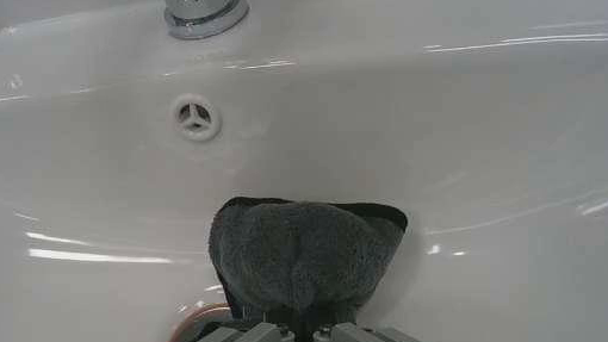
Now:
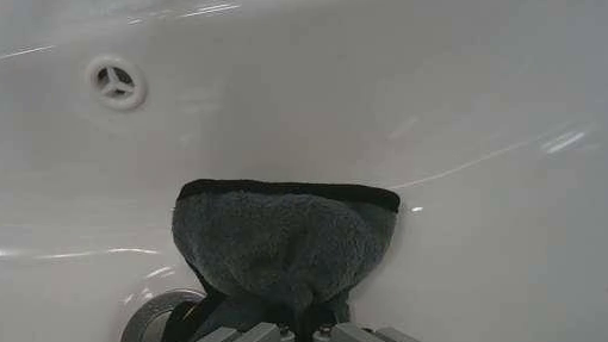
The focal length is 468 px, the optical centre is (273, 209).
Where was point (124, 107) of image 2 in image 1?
[198, 139]
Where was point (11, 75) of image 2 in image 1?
[105, 104]
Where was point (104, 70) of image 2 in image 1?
[187, 106]
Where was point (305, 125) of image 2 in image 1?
[357, 168]
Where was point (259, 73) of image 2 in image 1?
[320, 119]
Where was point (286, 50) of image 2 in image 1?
[346, 102]
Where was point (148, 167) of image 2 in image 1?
[210, 192]
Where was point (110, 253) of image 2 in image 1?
[167, 266]
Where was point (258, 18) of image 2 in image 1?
[324, 73]
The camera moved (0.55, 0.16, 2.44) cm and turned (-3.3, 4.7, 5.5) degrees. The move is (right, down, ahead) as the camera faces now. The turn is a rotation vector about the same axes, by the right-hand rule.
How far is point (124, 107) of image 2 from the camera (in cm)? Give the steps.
Match in image 1: (198, 139)
Lens distortion: small
With the camera's turn undone = (198, 139) rotated by (3.3, -4.7, -5.5) degrees = (149, 119)
Shift in x = 149 - 124 = 25 px
Pixels from centre = 149 - 273 = -124 px
Depth = (focal length * move right - pixels from centre * move ahead) / shift = (468 * 0.55 - (-124) * 2.44) / 25 = (257.4 - (-302.56)) / 25 = 559.96 / 25 = 22.4 cm
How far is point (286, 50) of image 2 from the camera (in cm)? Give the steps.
Match in image 1: (346, 102)
Lens distortion: small
With the camera's turn undone = (346, 102) rotated by (3.3, -4.7, -5.5) degrees = (296, 70)
Shift in y = 70 - 50 = 20 px
Pixels from centre = 70 - 209 = -139 px
Depth = (focal length * move down - pixels from centre * move ahead) / shift = (468 * 0.16 - (-139) * 2.44) / 20 = (74.88 - (-339.16)) / 20 = 414.04 / 20 = 20.7 cm
